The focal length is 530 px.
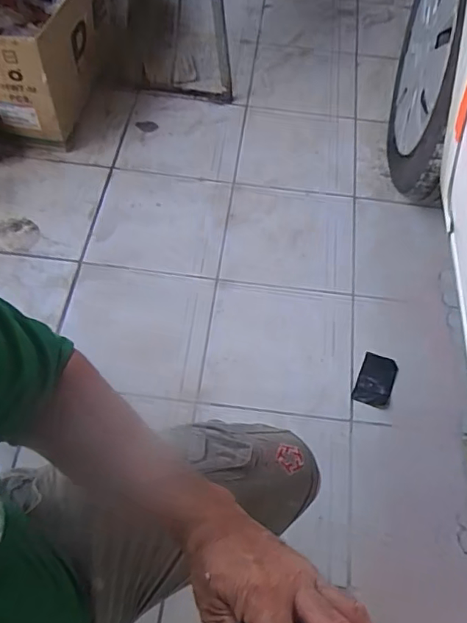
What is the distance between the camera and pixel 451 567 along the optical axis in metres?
0.850

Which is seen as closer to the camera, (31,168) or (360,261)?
(360,261)

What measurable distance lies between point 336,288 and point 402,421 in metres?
0.344

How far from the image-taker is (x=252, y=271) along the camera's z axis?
1.208 meters

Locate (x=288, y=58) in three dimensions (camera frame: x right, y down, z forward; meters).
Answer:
(0.167, -0.743, 1.657)

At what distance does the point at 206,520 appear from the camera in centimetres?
38.2

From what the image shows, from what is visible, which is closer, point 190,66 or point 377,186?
point 377,186

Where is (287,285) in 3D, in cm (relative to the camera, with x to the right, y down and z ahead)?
(12.4, -5.6, 119.3)

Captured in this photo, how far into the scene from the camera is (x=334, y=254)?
4.057 ft

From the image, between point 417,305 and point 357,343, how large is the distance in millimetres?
164

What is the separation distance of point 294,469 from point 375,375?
0.470 metres

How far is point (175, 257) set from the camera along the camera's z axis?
122.0cm

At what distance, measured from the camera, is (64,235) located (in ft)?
4.112

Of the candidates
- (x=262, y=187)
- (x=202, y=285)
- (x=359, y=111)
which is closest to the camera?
(x=202, y=285)

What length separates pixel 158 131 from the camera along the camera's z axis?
4.872ft

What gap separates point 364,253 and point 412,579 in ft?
2.315

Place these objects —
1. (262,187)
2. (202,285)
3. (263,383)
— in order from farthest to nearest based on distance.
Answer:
(262,187) > (202,285) > (263,383)

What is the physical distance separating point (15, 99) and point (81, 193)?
0.812 ft

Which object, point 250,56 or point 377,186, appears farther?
point 250,56

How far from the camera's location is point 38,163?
54.74 inches

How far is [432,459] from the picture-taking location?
3.068ft

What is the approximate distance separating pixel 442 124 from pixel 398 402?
1.765 feet

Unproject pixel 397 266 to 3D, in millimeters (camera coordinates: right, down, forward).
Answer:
(376, -99, 1211)
